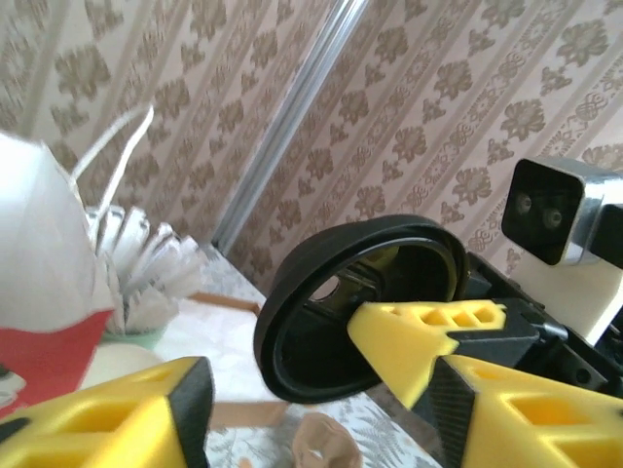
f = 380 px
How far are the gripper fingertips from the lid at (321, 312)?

0.052 meters

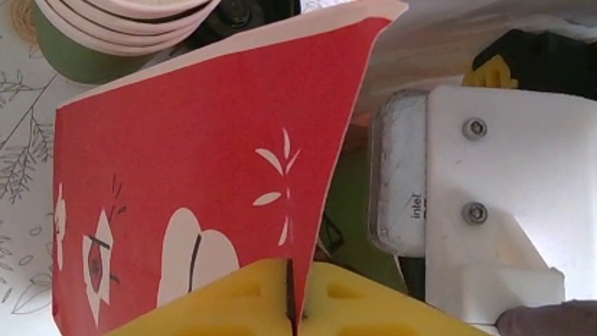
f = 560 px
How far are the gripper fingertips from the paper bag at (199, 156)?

0.041 meters

